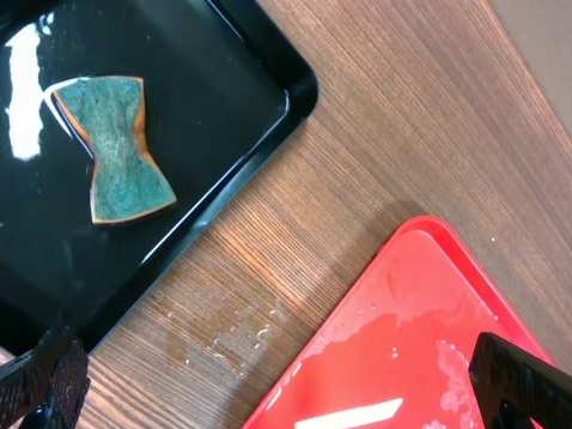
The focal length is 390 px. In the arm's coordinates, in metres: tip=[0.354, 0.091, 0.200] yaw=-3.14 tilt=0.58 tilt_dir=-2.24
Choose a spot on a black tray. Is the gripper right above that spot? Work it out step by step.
Black tray: at (5, 252)
Going straight down, the gripper lands at: (174, 261)
Error right in the picture ≈ -0.105 m
Error up in the picture ≈ 0.006 m
Picture right, in the arm's axes = (cos(yaw), sin(yaw)) = (cos(-3.14), sin(-3.14)) = (-1.000, -0.002)
Picture up, in the arm's axes = (-sin(yaw), cos(yaw)) = (0.002, -1.000)
Move = error right × picture right + error up × picture up = -0.105 × (-1.000, -0.002) + 0.006 × (0.002, -1.000) = (0.105, -0.006) m
New position = tip + move = (0.354, 0.091) + (0.105, -0.006) = (0.459, 0.085) m
Length of the move = √(0.105² + (-0.006)²) = 0.105 m
Lined up (within 0.02 m)? 0.105 ≥ 0.02, so no
